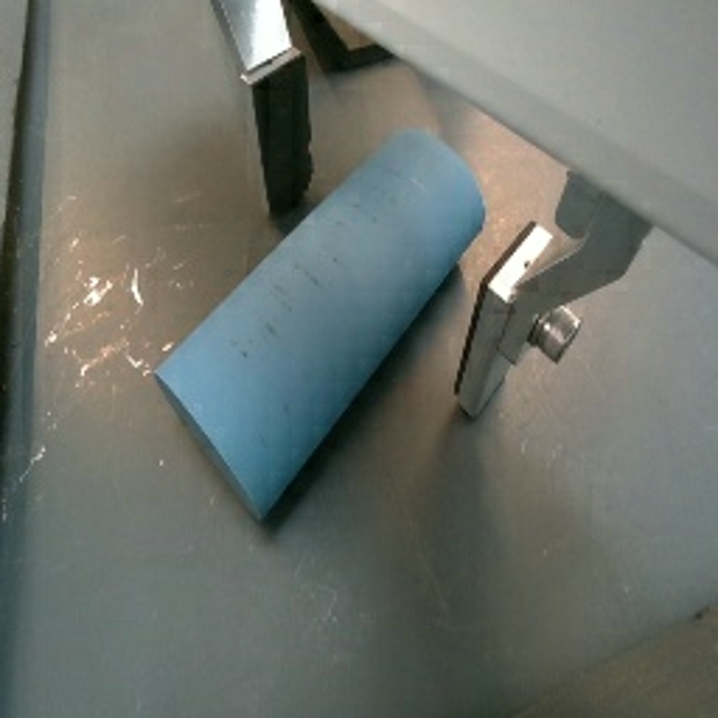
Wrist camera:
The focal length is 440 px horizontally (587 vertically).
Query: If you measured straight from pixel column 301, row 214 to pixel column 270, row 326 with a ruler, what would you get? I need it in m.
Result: About 0.073 metres.
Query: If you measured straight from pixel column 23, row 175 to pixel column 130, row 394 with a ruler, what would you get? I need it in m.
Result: About 0.108 metres.
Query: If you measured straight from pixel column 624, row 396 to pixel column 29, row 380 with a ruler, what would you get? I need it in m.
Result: About 0.197 metres.
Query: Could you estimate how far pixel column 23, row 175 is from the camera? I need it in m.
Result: About 0.189 metres.
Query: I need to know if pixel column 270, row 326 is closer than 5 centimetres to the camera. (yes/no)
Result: No.
